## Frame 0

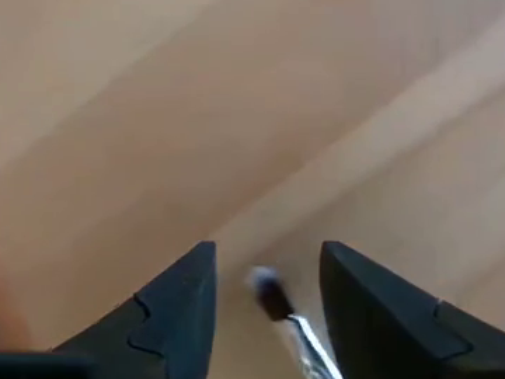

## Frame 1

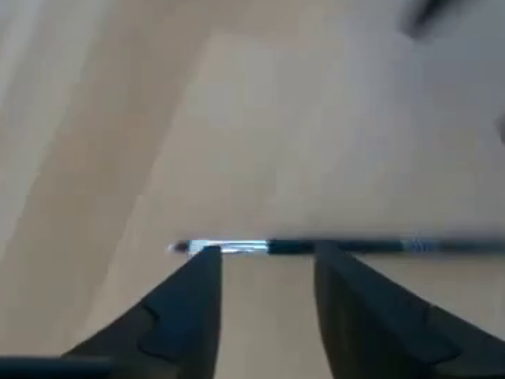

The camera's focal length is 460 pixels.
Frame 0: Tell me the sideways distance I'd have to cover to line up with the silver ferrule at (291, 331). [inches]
right: 0.3 inches
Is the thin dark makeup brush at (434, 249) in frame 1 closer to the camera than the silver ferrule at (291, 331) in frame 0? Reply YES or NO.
NO
